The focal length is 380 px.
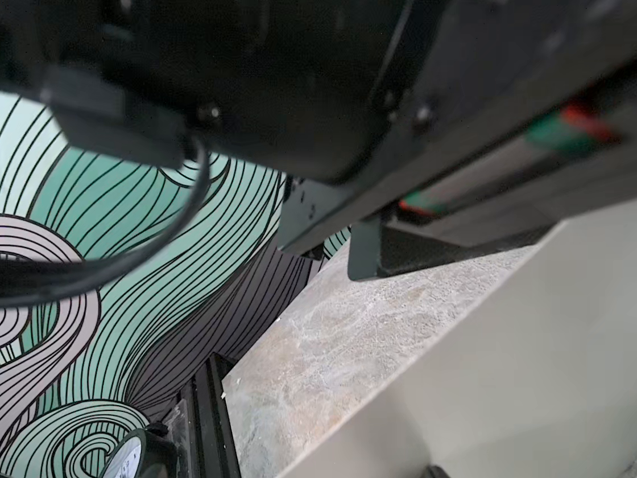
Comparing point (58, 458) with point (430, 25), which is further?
point (58, 458)

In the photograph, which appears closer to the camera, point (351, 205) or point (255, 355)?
point (351, 205)

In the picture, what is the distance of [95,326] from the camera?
16.76 inches

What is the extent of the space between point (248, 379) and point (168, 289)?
142 millimetres

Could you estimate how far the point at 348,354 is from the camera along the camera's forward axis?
0.34m

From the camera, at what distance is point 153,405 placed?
0.48 m

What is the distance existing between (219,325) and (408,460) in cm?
42.1

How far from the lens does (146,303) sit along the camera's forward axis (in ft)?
1.45

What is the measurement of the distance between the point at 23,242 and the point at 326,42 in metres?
0.45

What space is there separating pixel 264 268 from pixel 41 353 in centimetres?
27.6

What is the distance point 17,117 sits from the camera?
34.9cm

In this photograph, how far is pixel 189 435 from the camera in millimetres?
406

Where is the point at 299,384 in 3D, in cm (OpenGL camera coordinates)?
(-1.8, -12.9, -35.3)

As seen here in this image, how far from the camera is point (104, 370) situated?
1.457ft

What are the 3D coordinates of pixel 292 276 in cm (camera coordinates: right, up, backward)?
(-3.5, -4.8, -50.5)

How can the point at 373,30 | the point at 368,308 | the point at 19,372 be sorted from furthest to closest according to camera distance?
the point at 19,372, the point at 368,308, the point at 373,30

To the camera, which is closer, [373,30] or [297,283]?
[373,30]

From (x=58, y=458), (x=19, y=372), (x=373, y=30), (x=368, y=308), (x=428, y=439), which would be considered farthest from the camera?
(x=58, y=458)

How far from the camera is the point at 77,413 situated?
0.45m

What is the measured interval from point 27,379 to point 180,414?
0.594ft

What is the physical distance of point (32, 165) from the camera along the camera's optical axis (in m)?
0.36

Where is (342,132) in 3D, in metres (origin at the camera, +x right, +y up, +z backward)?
(0.003, 0.015, -0.063)

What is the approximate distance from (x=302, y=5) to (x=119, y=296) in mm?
449
